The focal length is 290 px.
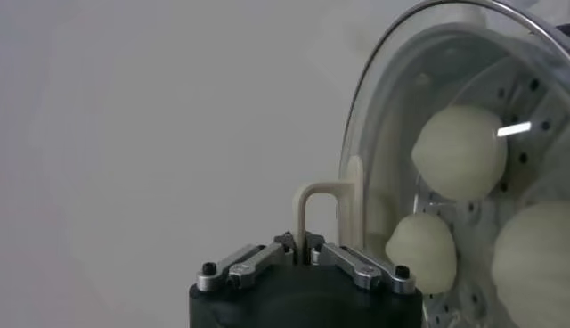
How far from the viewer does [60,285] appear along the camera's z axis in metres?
0.485

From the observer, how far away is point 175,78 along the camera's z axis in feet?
1.743

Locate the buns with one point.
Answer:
(460, 151)

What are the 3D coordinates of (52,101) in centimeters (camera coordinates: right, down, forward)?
(-42.2, -11.5, 52.3)

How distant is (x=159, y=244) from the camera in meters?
0.499

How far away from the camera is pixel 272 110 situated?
0.528 meters

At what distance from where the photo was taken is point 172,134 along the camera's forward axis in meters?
0.523

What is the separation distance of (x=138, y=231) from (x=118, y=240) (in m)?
0.037

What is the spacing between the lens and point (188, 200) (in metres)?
0.510

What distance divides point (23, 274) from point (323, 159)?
1.788 feet

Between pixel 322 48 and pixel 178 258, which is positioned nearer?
pixel 178 258

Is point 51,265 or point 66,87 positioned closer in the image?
point 51,265

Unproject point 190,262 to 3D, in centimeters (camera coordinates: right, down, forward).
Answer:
(-16.4, 16.6, 49.8)

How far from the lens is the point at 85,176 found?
1.669ft

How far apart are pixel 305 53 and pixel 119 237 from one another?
0.459 metres

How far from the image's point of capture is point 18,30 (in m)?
0.536

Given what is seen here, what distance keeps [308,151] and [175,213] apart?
0.845 feet
